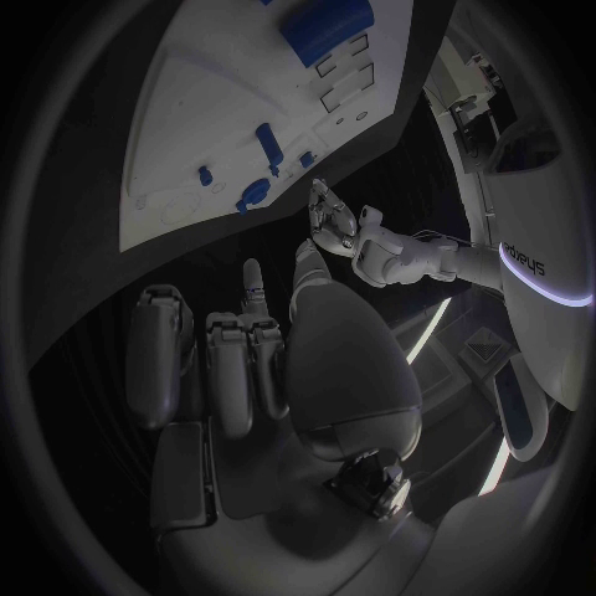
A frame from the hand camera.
Input: Find the distance between the spot at (242, 222) and the camera. (in metres) Format: JSON
Output: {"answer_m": 0.469}
Input: I want the one farther from the camera, the spot at (267, 132) or the spot at (304, 149). Format: JSON
Output: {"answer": "spot at (304, 149)"}
Input: the depth at the spot at (291, 162) (metres)? Format: JSON
Output: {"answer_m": 0.280}
Input: Is the spot at (205, 179) or the spot at (368, 152) the nearer one? Format: JSON
Output: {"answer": "spot at (205, 179)"}
Input: camera to the spot at (190, 171) distance pls
(in metres) Format: JSON
Output: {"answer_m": 0.136}
Input: Measure the spot at (267, 132) to the spot at (205, 179), straight line. (in metres) Format: JSON
Output: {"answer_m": 0.077}
